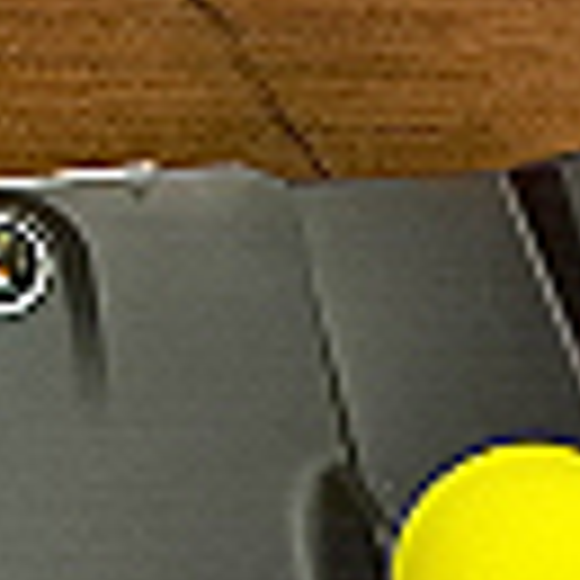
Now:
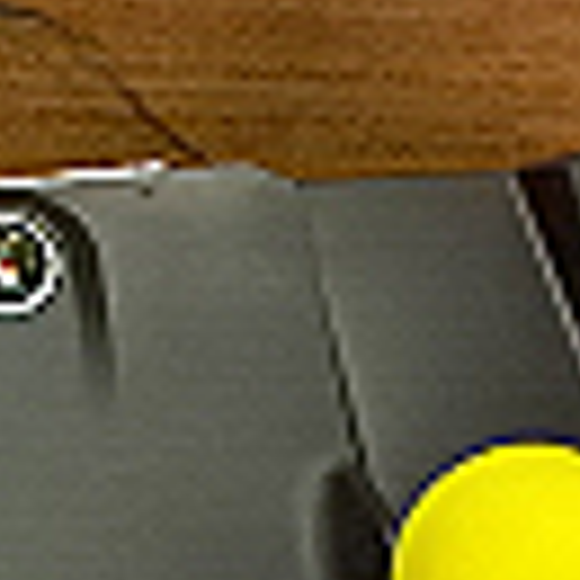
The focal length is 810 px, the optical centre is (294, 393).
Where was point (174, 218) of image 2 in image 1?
[165, 219]
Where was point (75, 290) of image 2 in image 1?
[66, 290]
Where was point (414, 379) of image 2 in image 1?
[407, 378]
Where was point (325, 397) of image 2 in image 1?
[317, 396]
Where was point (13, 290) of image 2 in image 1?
[4, 290]
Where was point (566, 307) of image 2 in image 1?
[557, 306]
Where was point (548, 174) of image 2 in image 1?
[540, 173]
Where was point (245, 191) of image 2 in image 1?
[237, 192]
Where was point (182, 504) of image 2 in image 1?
[174, 503]
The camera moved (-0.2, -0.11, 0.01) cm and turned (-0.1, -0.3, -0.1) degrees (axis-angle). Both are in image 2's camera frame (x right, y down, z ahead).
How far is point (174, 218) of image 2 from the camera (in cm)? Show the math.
Same point in image 1: (165, 219)
Lens distortion: small
Corrected for the turn = (165, 219) rotated by (0.1, 0.3, 0.1) degrees = (170, 217)
Shift in x = 170 - 174 = -4 px, too small to triangulate
Depth ≈ 46.1 cm
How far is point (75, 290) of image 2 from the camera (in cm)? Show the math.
Same point in image 1: (66, 290)
Lens distortion: small
Corrected for the turn = (66, 290) rotated by (0.1, 0.3, 0.1) degrees = (71, 288)
Shift in x = 71 - 75 = -4 px, too small to triangulate
Depth ≈ 43.6 cm
